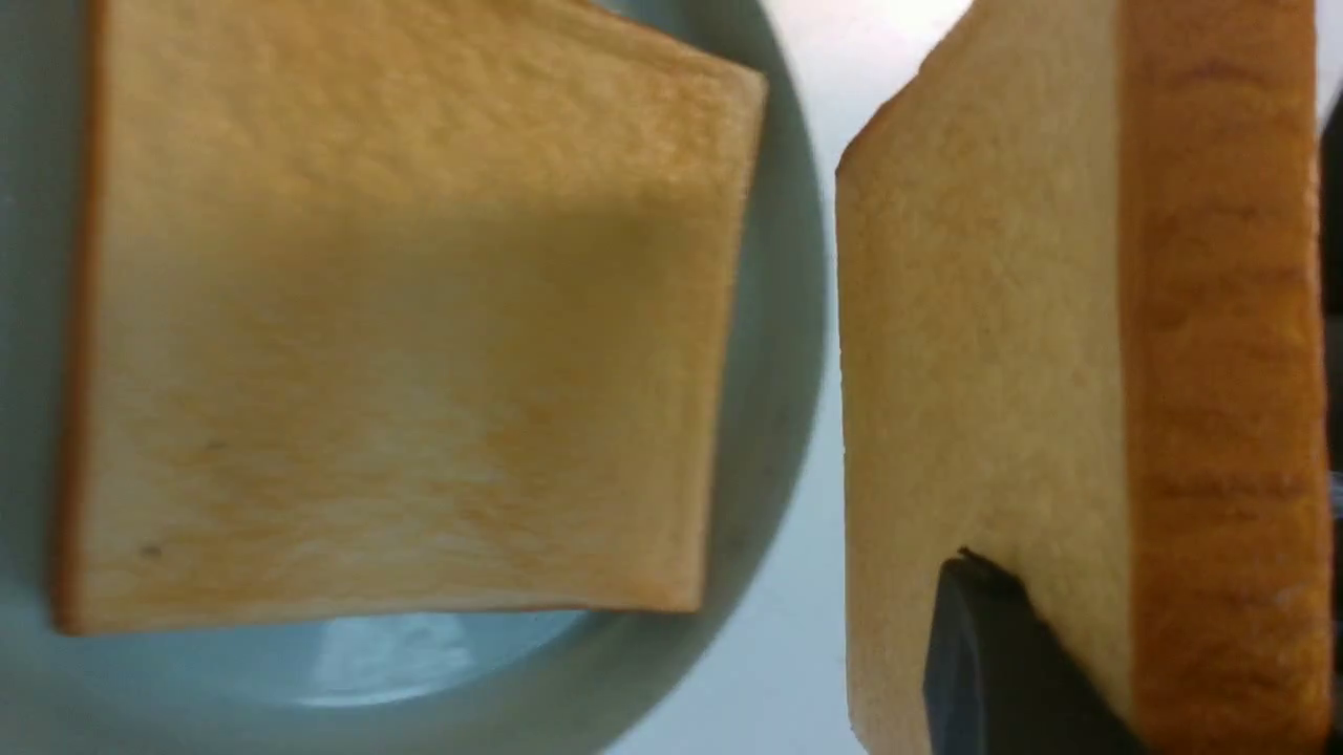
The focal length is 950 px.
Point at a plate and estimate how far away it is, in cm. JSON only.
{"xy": [422, 683], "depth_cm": 18.3}
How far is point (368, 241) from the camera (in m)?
0.145
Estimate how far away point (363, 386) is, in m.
0.147
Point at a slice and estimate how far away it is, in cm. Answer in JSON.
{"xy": [422, 185], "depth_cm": 14.9}
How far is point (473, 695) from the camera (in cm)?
18.8
